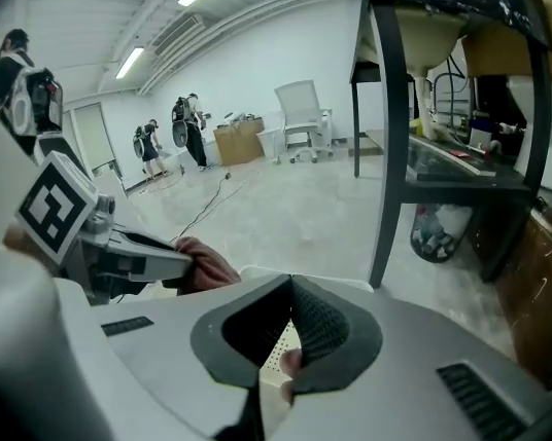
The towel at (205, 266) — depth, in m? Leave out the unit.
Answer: 0.18
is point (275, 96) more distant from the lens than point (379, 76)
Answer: yep
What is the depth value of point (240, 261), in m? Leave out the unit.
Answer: 0.70
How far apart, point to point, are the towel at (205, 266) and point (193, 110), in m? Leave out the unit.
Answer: 3.14
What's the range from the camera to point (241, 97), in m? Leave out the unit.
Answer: 2.52
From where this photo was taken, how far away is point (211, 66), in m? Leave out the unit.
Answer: 2.27
